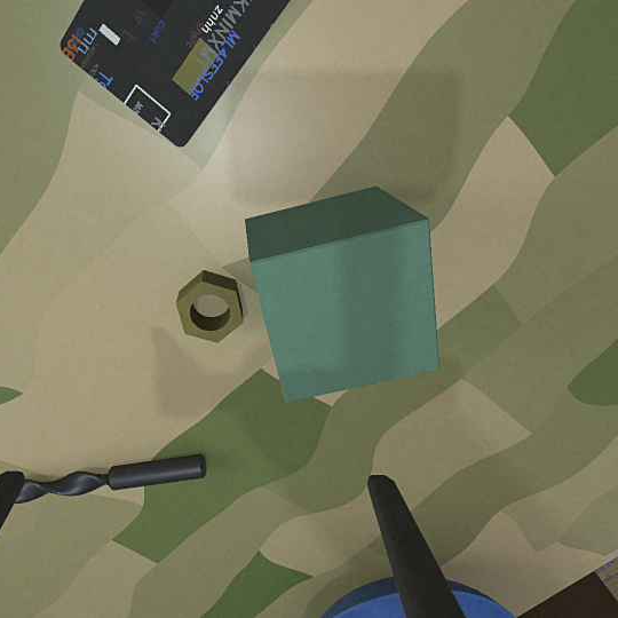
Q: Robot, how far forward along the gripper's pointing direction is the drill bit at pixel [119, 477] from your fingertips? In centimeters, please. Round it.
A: Looks like 10 centimeters.
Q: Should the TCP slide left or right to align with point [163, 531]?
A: Easy: left.
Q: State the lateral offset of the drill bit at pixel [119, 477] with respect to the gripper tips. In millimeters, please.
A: Close to 54 millimeters left.
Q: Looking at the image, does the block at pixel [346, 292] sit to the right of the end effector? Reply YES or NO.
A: YES
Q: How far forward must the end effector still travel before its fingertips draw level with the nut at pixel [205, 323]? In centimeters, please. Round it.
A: Estimated 10 centimeters.
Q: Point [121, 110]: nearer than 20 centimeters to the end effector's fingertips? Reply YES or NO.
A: YES
